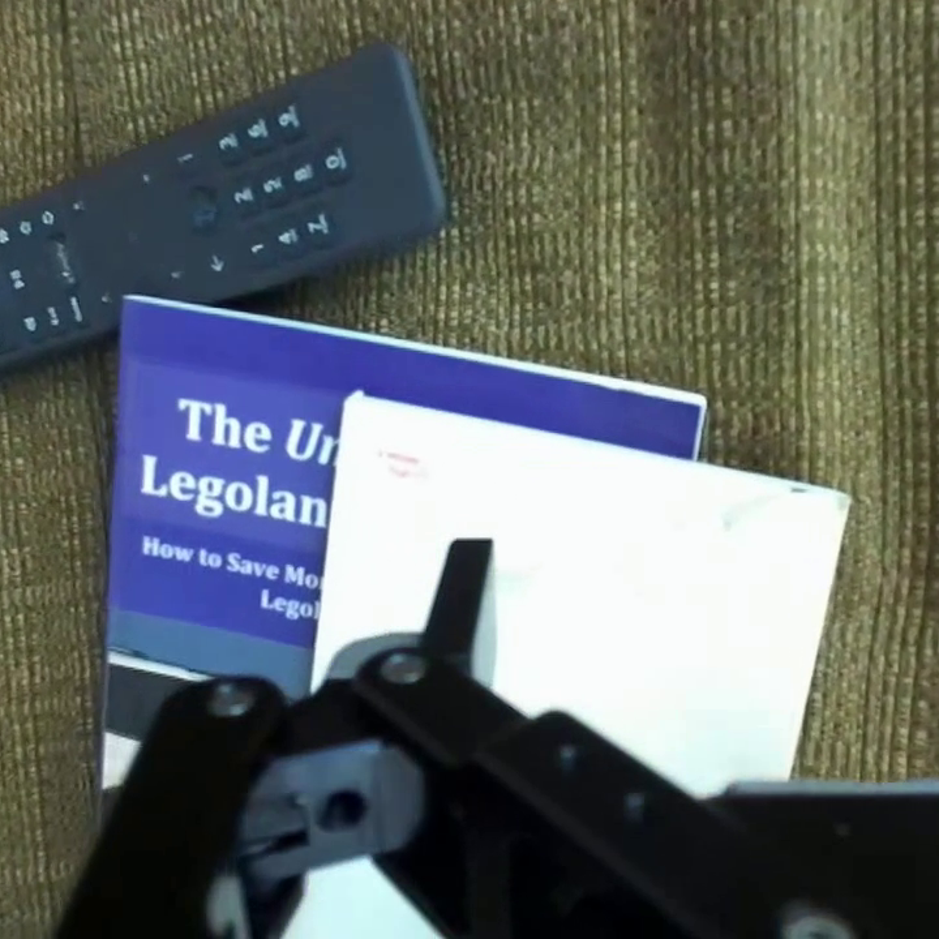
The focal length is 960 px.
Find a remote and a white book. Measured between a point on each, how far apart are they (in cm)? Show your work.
Remote: pixel (291, 187), depth ≈ 23.9 cm
White book: pixel (661, 556), depth ≈ 23.3 cm
Gap across the image ≈ 13.0 cm
Depth gap = 23.9 − 23.3 = 0.6 cm
Straight-line distance = √(gap across the image² + depth gap²) = √(13.0² + 0.6²) = 13.0 cm
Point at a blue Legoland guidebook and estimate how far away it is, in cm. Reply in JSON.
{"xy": [239, 380], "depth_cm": 25.2}
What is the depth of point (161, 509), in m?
0.263
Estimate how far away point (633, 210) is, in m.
0.233
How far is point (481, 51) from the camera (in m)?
0.237
